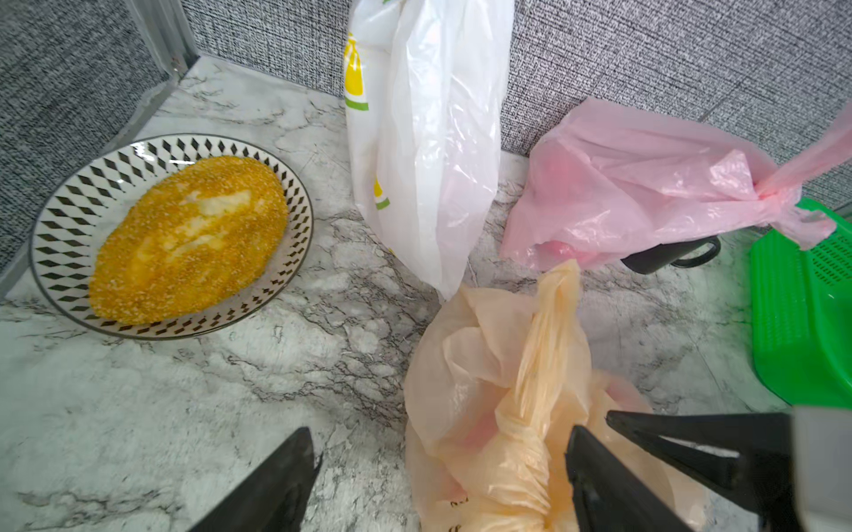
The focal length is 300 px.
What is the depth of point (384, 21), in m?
0.226
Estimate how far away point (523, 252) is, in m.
0.386
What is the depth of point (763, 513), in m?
0.142
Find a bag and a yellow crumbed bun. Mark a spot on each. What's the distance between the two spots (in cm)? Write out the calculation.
Bag: at (427, 50), depth ≈ 20.4 cm
Yellow crumbed bun: at (193, 242), depth ≈ 22.8 cm
Difference in the image plane ≈ 21.7 cm
Depth difference = 22.8 − 20.4 = 2.4 cm
Total distance = √(difference in the image plane² + depth difference²) = √(21.7² + 2.4²) = 21.8 cm
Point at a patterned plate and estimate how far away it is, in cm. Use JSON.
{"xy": [87, 207], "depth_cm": 26.5}
